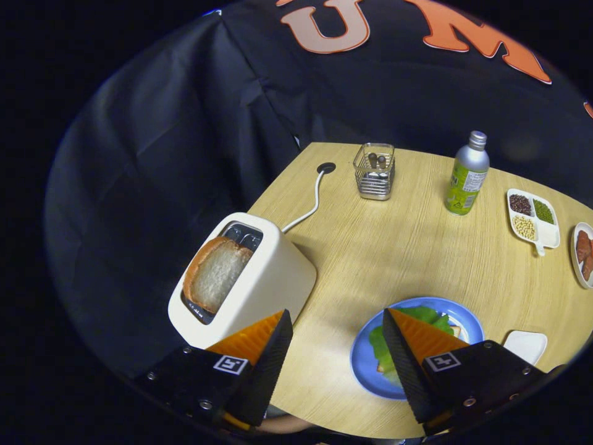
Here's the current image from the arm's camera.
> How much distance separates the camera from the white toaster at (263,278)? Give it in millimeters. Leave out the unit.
225
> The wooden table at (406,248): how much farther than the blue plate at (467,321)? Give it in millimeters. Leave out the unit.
147
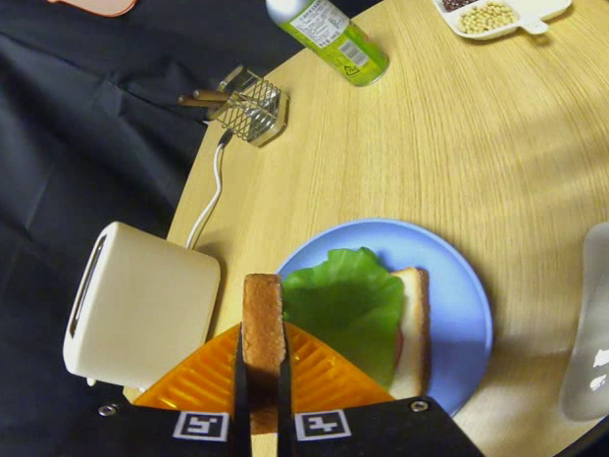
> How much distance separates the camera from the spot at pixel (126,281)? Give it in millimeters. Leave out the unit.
304
